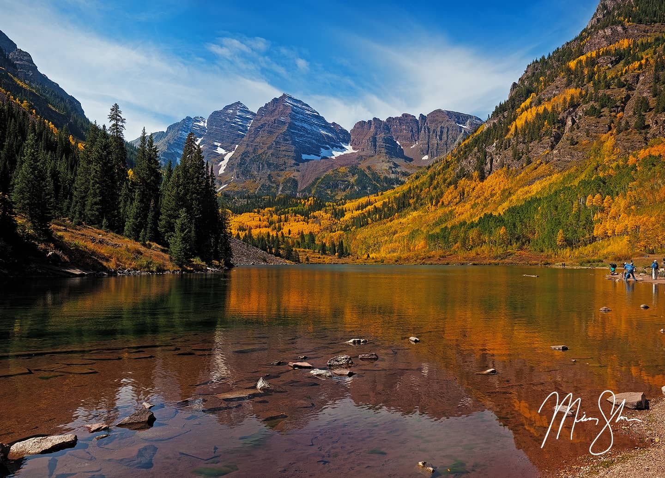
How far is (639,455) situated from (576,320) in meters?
24.9

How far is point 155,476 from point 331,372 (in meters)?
9.47

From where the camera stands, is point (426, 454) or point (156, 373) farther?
point (156, 373)

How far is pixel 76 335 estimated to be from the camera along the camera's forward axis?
23.9 m

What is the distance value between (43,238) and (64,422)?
69.3 metres

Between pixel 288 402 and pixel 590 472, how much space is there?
8886 mm

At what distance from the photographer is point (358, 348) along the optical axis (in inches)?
877

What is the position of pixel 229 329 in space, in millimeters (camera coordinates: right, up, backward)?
(-7244, -6352, -27453)

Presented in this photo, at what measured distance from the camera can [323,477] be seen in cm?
889

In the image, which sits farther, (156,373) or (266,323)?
(266,323)

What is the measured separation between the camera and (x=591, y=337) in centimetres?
2491

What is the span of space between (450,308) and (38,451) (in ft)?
116

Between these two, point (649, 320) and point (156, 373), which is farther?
point (649, 320)

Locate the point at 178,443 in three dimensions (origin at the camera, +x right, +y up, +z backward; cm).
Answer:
(-411, -543, -1041)

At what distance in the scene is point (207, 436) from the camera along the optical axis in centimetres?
1088

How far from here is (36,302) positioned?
120ft

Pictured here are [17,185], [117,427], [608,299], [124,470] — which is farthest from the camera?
[17,185]

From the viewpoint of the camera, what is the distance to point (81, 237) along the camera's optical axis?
7938 cm

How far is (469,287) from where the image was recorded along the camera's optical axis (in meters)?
66.2

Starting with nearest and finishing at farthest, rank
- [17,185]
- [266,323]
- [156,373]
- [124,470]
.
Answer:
[124,470]
[156,373]
[266,323]
[17,185]

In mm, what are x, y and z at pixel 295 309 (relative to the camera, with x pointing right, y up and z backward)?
(-3709, -7004, -39031)

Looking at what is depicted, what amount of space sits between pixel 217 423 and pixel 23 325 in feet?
73.2

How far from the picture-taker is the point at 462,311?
1457 inches
